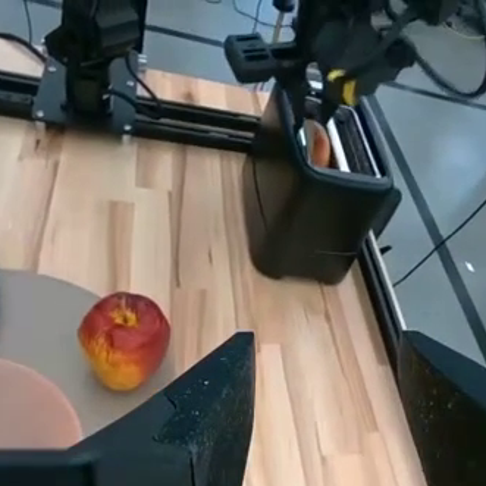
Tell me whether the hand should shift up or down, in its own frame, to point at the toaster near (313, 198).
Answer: down
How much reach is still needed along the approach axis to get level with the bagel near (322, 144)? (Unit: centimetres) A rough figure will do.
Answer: 44 cm
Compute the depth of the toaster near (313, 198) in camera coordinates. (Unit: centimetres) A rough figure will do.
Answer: 49 cm
